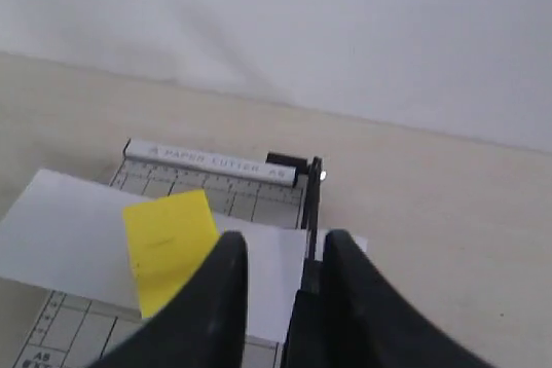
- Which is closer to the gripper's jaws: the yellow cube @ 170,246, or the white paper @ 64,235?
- the yellow cube
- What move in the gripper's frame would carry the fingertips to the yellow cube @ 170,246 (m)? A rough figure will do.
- 0.08 meters left / 0.12 meters down / 0.20 meters forward
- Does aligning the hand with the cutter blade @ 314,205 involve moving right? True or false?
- true
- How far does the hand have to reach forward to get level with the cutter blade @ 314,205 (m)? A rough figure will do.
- ~0.30 meters
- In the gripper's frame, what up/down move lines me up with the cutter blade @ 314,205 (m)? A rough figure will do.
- 0.15 meters down
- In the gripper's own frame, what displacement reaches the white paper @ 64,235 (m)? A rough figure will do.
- 0.18 meters left / 0.15 meters down / 0.26 meters forward
